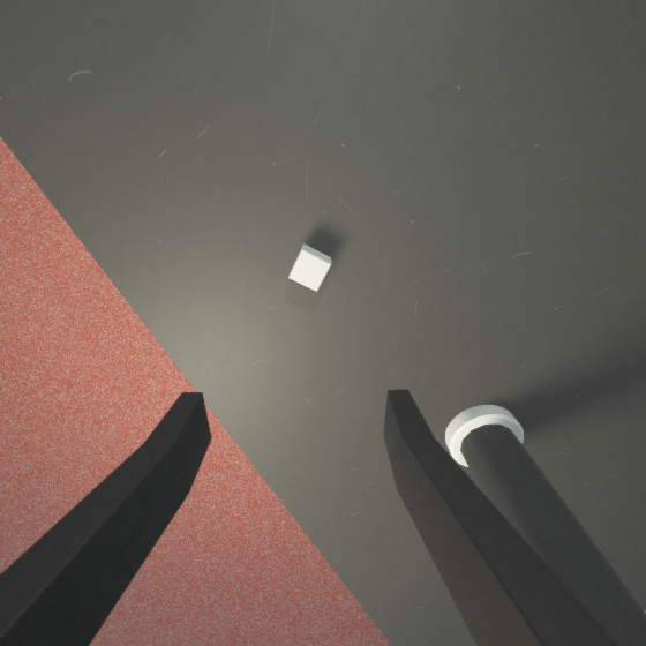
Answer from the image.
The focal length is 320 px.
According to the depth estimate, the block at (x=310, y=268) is two hundred ninety millimetres from the camera.
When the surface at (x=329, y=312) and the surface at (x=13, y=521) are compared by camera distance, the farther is the surface at (x=13, y=521).
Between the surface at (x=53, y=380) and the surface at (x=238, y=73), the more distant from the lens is the surface at (x=53, y=380).
